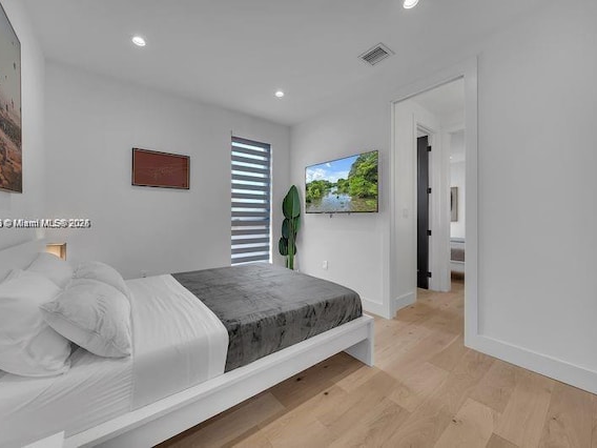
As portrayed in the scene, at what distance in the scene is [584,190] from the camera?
5.81 feet

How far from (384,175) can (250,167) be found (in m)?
2.06

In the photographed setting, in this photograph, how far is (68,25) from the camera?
196 centimetres

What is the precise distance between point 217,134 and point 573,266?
3.89 meters

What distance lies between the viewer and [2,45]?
1.36 metres

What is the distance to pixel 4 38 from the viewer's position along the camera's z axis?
1.38 metres

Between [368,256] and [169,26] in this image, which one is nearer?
[169,26]

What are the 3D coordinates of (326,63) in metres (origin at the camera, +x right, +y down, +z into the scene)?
(0.28, -1.65, 2.52)

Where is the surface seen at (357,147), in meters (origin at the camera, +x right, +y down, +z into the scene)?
(0.77, -1.00, 3.24)

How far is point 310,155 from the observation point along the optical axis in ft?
12.8

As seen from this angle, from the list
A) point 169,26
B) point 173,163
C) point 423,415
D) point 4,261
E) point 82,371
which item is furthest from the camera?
point 173,163

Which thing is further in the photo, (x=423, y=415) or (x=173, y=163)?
(x=173, y=163)

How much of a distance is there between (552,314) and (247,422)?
231cm

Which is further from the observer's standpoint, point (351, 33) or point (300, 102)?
point (300, 102)

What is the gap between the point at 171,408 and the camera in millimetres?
1094

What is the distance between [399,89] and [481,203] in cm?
151

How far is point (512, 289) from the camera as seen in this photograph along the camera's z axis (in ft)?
6.86

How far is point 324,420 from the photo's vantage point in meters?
1.46

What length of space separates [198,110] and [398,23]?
254 centimetres

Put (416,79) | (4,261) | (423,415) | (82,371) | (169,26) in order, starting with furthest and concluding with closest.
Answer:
(416,79), (169,26), (423,415), (4,261), (82,371)

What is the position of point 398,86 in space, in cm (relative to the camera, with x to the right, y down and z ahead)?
(111, -154, 278)

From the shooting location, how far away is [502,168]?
2.12 meters

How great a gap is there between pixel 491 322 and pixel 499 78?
2.08 meters
